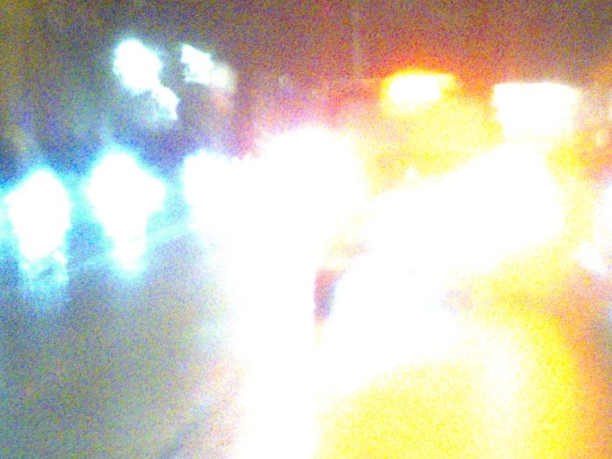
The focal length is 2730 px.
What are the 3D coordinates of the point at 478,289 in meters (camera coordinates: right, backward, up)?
(1.46, -23.02, -0.50)

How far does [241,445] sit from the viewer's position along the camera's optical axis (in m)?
13.7

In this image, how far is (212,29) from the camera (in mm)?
78574

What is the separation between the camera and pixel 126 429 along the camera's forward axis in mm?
15107

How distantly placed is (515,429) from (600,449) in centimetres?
71

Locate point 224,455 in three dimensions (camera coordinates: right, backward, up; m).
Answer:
(-0.40, -13.37, -1.09)

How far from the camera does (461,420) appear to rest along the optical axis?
48.2 feet

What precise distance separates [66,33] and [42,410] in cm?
4684

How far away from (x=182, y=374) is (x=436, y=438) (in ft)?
12.7

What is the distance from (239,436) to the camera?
14437 mm

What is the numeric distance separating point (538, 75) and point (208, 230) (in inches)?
1101

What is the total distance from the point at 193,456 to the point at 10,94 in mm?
42760

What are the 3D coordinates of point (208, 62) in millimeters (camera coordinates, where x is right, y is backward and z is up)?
(-2326, -65550, 3977)

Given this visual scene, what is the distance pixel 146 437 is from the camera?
14.3 m

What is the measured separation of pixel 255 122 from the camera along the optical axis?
3097 inches

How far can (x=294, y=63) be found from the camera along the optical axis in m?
65.4

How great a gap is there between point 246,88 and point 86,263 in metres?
35.0

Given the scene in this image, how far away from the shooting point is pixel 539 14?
76.4 meters
